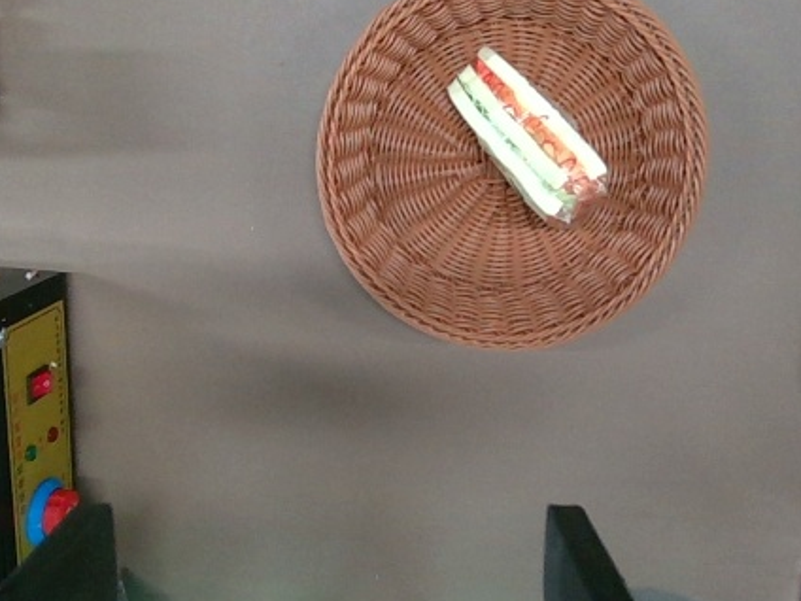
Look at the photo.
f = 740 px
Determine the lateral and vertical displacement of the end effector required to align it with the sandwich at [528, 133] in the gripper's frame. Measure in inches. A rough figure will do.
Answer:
It's 4 in right and 4 in up in the gripper's frame.
